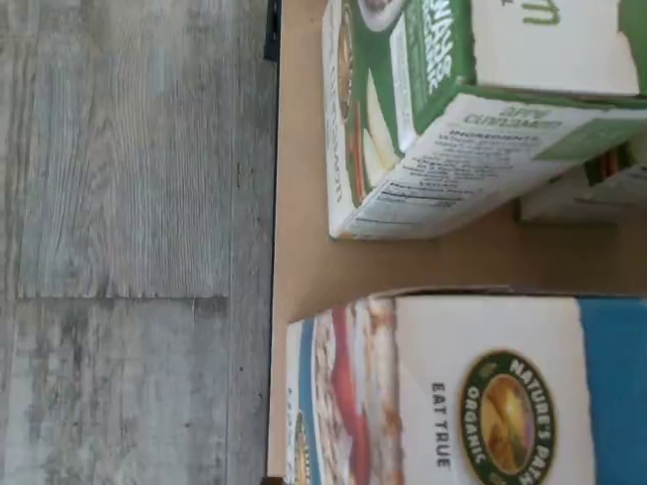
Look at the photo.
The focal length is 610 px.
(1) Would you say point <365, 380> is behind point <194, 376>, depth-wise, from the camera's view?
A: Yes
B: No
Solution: B
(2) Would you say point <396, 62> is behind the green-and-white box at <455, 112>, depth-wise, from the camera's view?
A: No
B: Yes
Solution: B
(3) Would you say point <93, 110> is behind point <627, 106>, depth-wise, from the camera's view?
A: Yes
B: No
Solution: A
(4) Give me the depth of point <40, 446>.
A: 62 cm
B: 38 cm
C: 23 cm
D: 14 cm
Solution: B
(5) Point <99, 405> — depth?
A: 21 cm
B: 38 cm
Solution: B
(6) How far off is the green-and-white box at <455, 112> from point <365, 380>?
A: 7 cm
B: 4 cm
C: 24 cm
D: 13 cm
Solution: A
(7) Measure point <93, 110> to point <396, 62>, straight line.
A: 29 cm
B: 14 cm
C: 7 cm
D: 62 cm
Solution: A
